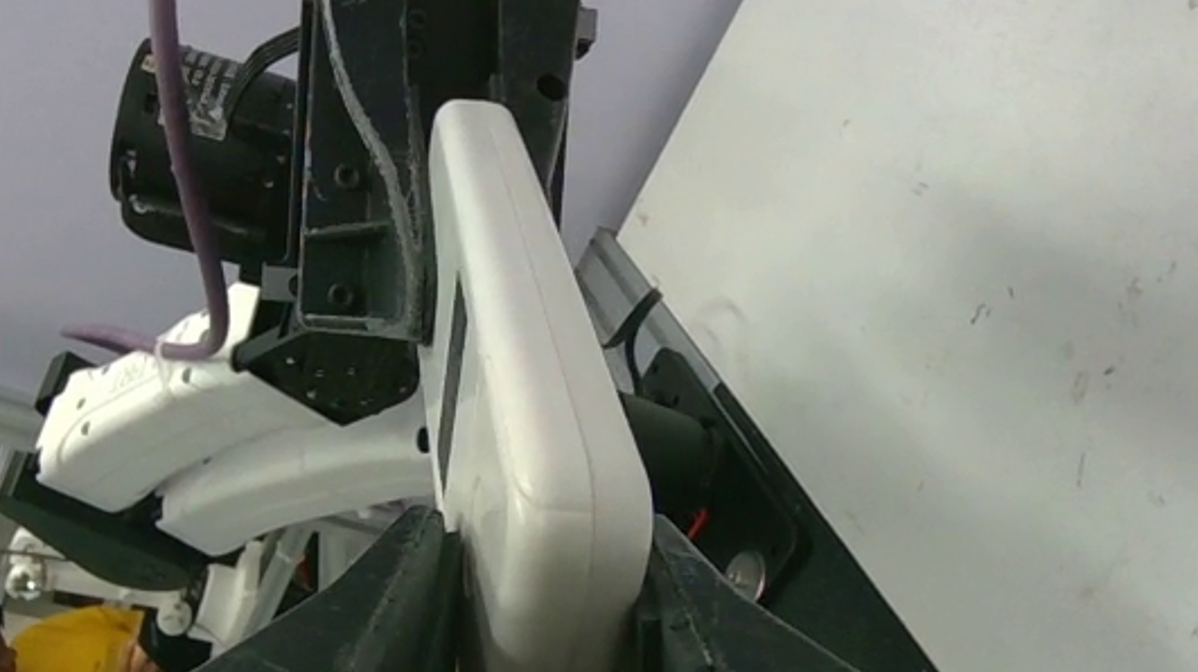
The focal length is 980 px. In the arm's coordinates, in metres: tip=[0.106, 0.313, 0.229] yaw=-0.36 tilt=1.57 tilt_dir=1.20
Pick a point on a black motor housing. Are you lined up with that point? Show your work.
Black motor housing: pixel (204, 93)
Going straight down, the gripper lands at: (534, 526)
Gap right in the picture ≈ -0.091 m
Gap up in the picture ≈ 0.193 m
Picture right, in the arm's axes = (cos(yaw), sin(yaw)) = (cos(-0.36), sin(-0.36)) = (0.936, -0.352)
Picture up, in the arm's axes = (-sin(yaw), cos(yaw)) = (0.352, 0.936)
Move = gap right · picture right + gap up · picture up = -0.091 · (0.936, -0.352) + 0.193 · (0.352, 0.936) = (-0.017, 0.213) m
Target = tip + move = (0.106, 0.313) + (-0.017, 0.213) = (0.089, 0.526) m
Length of the move = √((-0.017)² + 0.213²) = 0.214 m
Lined up (within 0.02 m)? 0.214 ≥ 0.02, so no
